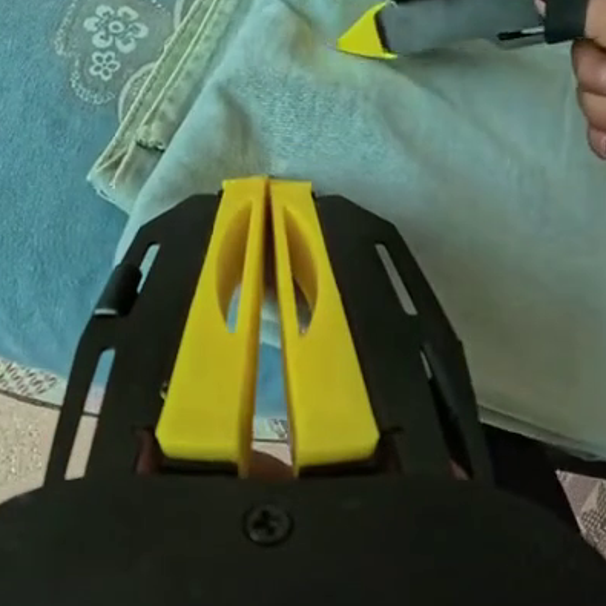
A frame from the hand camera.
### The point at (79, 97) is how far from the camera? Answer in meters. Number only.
0.220

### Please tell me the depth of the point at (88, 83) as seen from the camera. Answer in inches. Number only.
8.8

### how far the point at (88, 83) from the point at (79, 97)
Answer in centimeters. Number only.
1.2

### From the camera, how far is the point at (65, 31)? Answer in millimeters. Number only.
219

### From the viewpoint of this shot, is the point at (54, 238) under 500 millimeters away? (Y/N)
Y

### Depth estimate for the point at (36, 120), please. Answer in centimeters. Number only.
20.9

